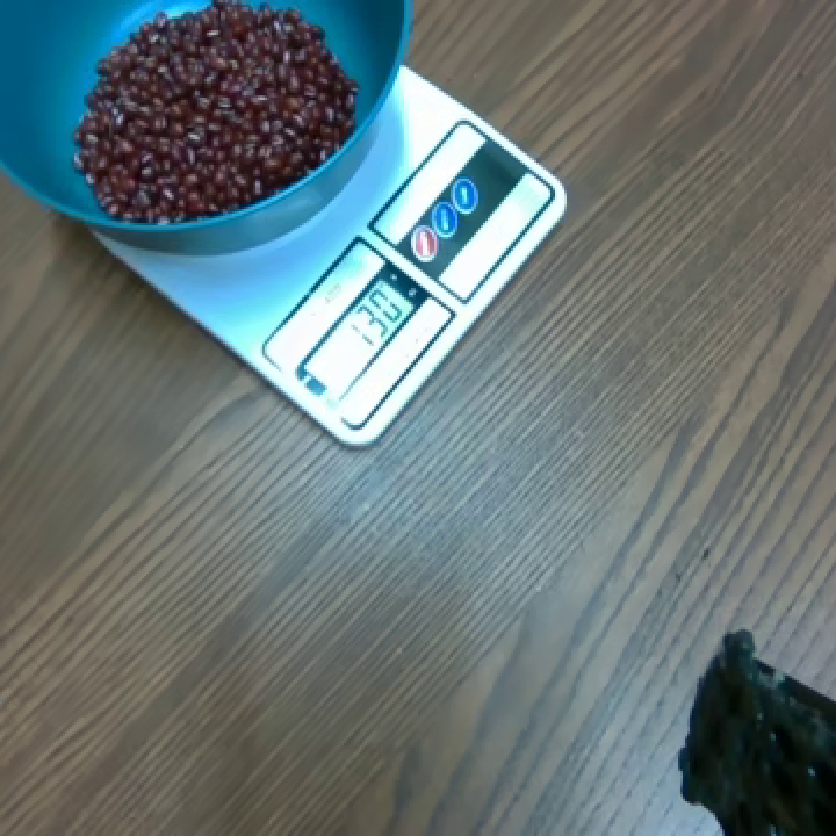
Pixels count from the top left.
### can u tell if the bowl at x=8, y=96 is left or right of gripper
For the bowl at x=8, y=96, it's left.

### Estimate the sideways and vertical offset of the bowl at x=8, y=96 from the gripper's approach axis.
You'd move 0.13 m to the left and 0.06 m up.

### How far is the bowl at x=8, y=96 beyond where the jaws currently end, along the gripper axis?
Approx. 0.24 m.

